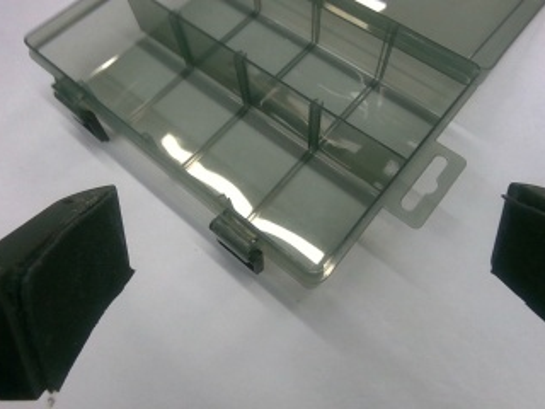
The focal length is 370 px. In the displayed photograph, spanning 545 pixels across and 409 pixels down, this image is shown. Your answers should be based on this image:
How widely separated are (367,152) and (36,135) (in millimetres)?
193

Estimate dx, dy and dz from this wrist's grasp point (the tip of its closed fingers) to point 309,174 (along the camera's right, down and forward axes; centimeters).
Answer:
(0.8, -2.2, 8.7)

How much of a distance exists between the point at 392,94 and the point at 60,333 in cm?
20.5

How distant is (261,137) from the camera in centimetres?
21.1

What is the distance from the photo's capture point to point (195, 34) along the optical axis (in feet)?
0.66

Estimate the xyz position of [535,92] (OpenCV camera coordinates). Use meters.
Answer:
(0.156, -0.066, 0.213)

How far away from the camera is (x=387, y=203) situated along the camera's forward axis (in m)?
0.15

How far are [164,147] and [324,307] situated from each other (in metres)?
0.12

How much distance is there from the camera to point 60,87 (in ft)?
0.62

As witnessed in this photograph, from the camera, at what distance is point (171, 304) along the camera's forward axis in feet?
0.58

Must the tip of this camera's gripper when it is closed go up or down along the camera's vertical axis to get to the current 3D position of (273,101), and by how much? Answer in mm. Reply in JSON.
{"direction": "up", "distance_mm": 61}

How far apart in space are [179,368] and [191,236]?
63 mm

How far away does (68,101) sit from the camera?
19.1cm

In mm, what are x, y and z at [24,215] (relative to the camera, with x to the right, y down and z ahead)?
(-134, 6, 203)

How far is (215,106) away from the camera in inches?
8.73

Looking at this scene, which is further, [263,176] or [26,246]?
[263,176]

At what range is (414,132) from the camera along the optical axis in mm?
206

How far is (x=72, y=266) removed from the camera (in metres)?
0.07

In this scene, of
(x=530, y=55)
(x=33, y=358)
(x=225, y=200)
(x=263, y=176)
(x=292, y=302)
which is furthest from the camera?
(x=530, y=55)

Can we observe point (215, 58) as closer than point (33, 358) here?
No

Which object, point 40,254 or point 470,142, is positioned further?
point 470,142

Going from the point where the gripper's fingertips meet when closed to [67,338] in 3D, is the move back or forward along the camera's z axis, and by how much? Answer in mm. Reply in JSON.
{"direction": "back", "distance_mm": 43}

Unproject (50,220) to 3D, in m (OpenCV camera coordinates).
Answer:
(-0.043, 0.003, 0.072)

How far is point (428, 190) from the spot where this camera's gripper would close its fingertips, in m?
0.07

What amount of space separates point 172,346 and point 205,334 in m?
0.02

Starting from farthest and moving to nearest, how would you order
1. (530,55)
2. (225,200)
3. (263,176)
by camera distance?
1. (530,55)
2. (263,176)
3. (225,200)

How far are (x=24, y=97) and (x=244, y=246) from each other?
0.19m
